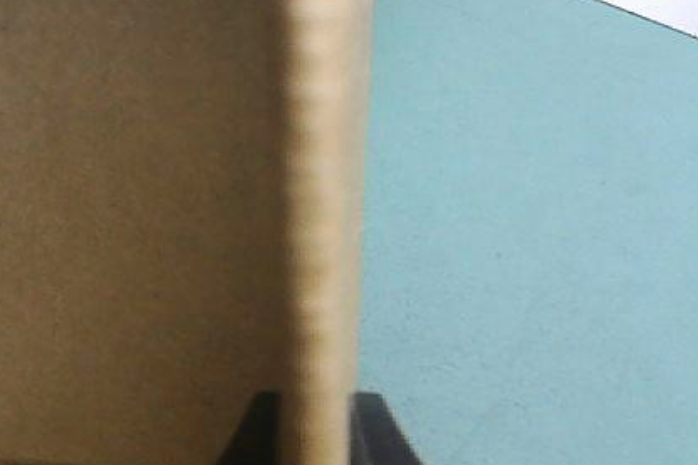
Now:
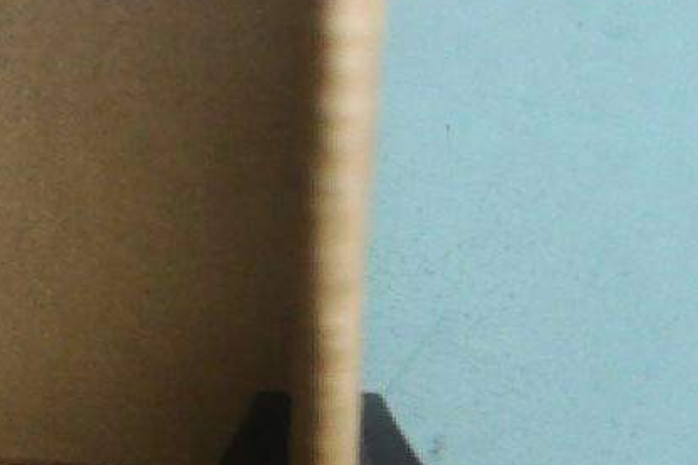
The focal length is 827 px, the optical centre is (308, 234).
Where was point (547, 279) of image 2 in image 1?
[583, 379]
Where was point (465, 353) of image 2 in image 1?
[515, 434]
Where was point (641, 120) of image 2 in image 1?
[656, 258]
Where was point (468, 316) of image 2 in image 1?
[518, 404]
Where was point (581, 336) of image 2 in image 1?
[612, 428]
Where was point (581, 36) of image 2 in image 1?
[605, 193]
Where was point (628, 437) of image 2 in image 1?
out of view
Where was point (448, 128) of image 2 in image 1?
[501, 256]
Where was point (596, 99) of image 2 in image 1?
[619, 241]
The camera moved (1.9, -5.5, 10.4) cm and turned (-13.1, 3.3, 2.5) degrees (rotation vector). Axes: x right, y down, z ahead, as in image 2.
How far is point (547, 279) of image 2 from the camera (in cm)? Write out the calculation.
In image 1: (583, 379)
Lens distortion: small
With the camera's turn undone = (583, 379) rotated by (13.1, -3.3, -2.5) degrees = (530, 177)
Parallax in y = 177 − 279 = -102 px
Pixels from centre = 177 − 234 = -57 px
Depth = (focal length × move down − pixels from centre × move ahead) / parallax = (827 × (-5.5) − (-57) × 10.4) / (-102) = (-4548.5 − (-592.8)) / (-102) = -3955.7 / (-102) = 38.8 cm
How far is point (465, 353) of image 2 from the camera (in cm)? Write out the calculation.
In image 1: (515, 434)
Lens distortion: small
With the camera's turn undone = (515, 434) rotated by (13.1, -3.3, -2.5) degrees = (464, 232)
Parallax in y = 232 − 353 = -121 px
Pixels from centre = 232 − 234 = -2 px
Depth = (focal length × move down − pixels from centre × move ahead) / parallax = (827 × (-5.5) − (-2) × 10.4) / (-121) = (-4548.5 − (-20.8)) / (-121) = -4527.7 / (-121) = 37.4 cm
